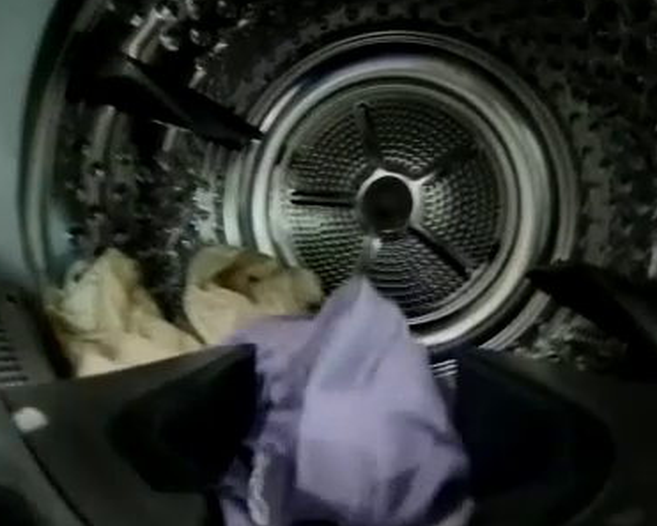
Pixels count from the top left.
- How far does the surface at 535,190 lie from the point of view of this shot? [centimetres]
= 35.1
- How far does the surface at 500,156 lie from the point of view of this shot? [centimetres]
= 36.3
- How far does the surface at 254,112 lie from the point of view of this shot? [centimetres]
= 42.8
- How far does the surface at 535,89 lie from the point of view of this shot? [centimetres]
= 29.6
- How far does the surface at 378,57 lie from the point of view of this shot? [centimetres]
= 36.3
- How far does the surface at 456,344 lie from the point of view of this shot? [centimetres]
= 41.3
